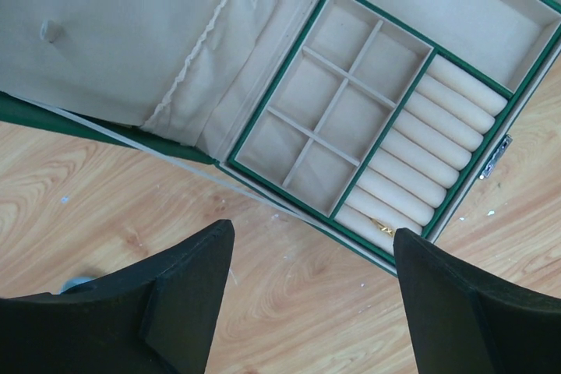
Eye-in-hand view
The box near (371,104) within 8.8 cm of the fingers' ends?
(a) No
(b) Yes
a
